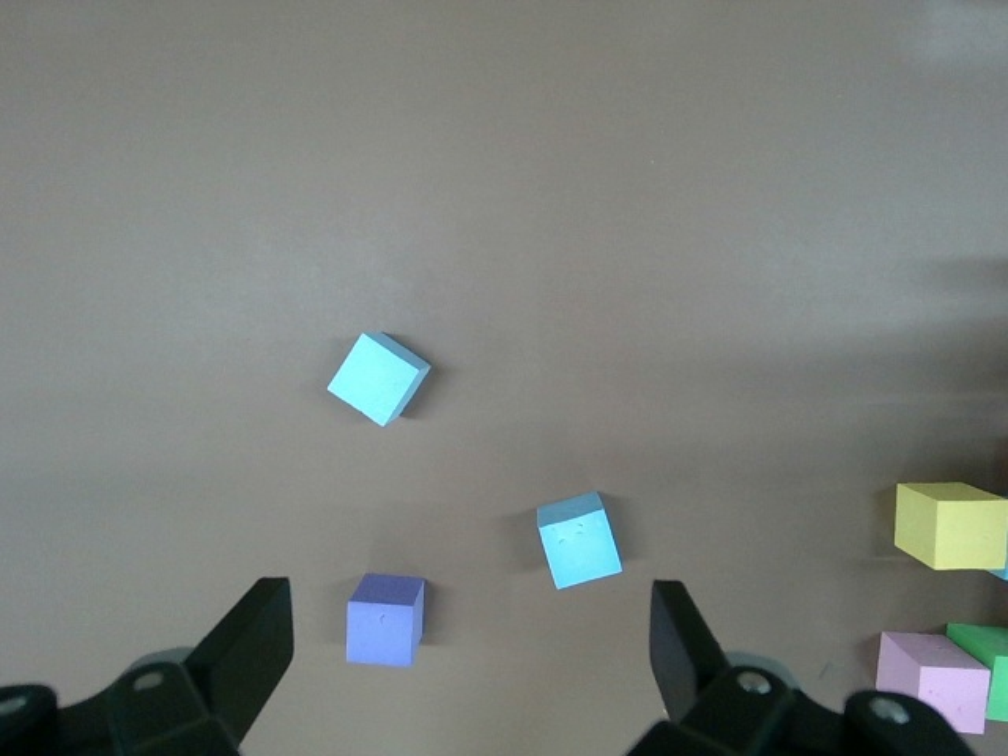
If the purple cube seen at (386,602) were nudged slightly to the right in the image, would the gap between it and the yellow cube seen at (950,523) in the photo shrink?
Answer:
yes
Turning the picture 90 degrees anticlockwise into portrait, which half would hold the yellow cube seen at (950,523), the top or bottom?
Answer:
top
